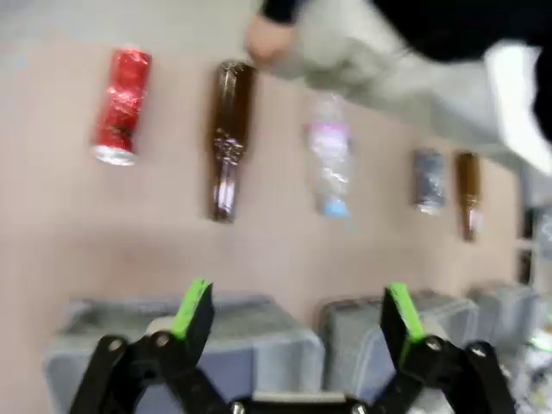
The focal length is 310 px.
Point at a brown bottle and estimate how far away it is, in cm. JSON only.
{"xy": [228, 134], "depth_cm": 34.9}
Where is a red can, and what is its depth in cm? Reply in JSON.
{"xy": [114, 148], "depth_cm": 29.5}
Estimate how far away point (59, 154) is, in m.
0.306
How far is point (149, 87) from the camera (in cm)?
35.3
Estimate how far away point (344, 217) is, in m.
0.468
